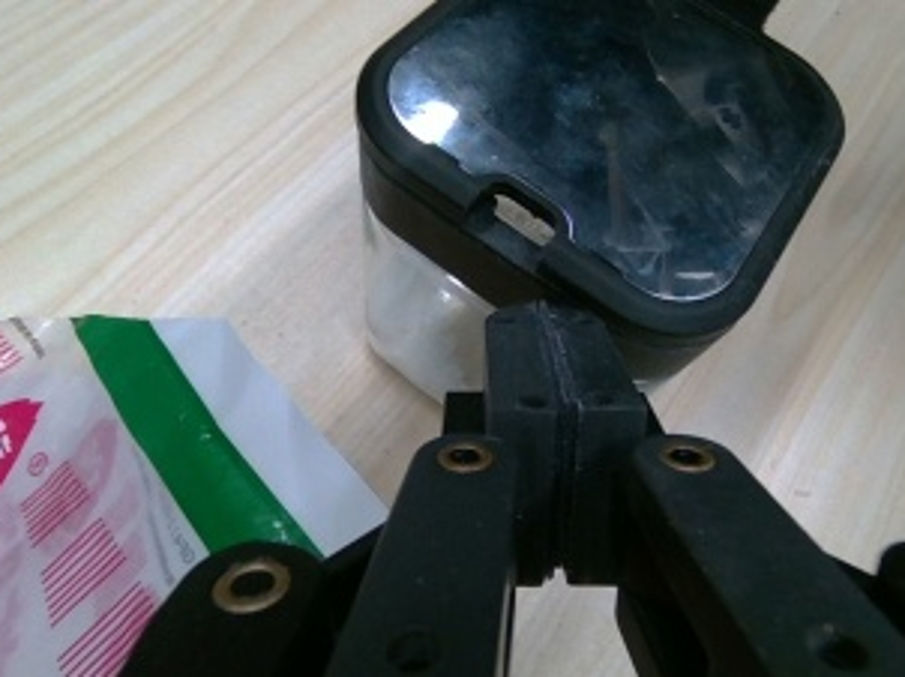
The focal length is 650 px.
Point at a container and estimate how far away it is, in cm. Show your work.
Pixel: (603, 139)
Endpoints: (365, 203), (823, 178)
Apparent size = sqrt((823 - 365)^2 + (203 - 178)^2) = 459 px
True size: about 8.0 cm
Depth = focal length * true size / apparent size = 650 * 8.0 / 459 = 11.3 cm
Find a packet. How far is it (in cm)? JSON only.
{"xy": [91, 447], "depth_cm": 10.4}
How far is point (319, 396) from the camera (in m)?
0.173
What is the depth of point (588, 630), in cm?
16.2
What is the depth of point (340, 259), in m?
0.191
